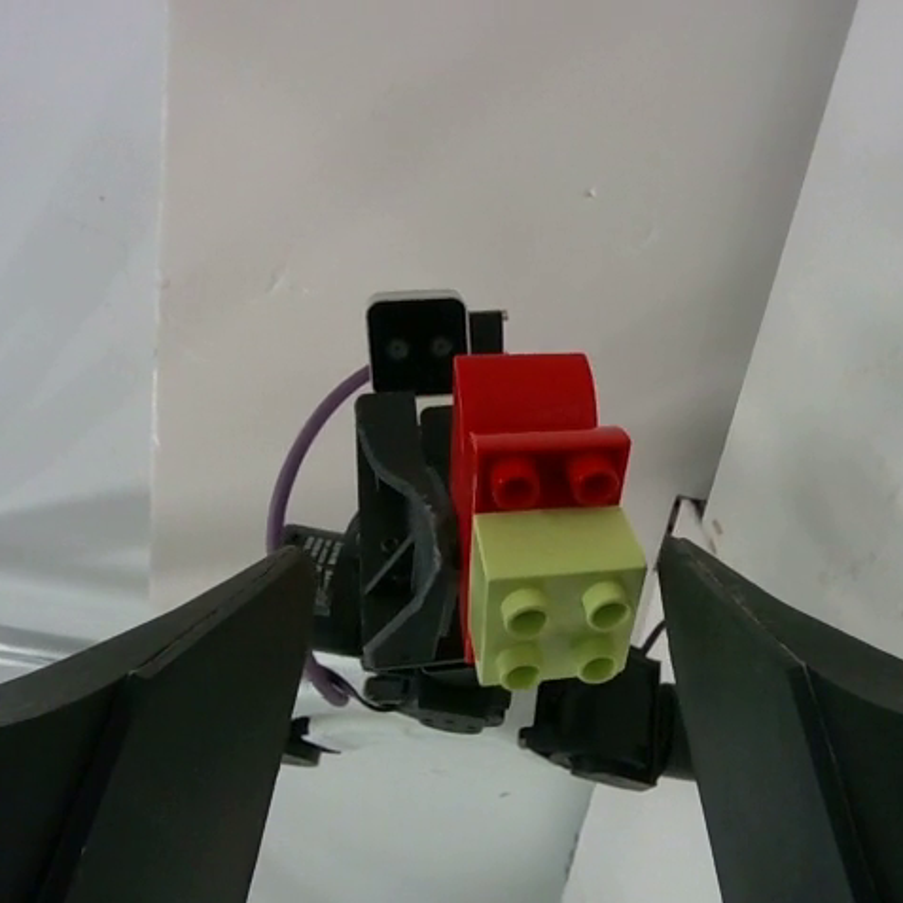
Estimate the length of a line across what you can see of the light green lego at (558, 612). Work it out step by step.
Actual size ≈ 3.2 cm
Edges: (553, 509), (562, 676)
Size in pixels = √((562 - 553)² + (676 - 509)²) = 167 px
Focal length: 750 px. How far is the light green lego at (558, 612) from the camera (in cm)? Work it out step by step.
Distance = focal length × actual size / size in pixels = 750 × 3.2 / 167 = 14.4 cm
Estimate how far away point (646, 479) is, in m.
0.771
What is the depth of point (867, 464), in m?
0.426
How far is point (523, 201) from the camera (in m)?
0.665
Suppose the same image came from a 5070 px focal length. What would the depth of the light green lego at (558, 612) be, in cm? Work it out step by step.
Distance = focal length × actual size / size in pixels = 5070 × 3.2 / 167 = 97.1 cm
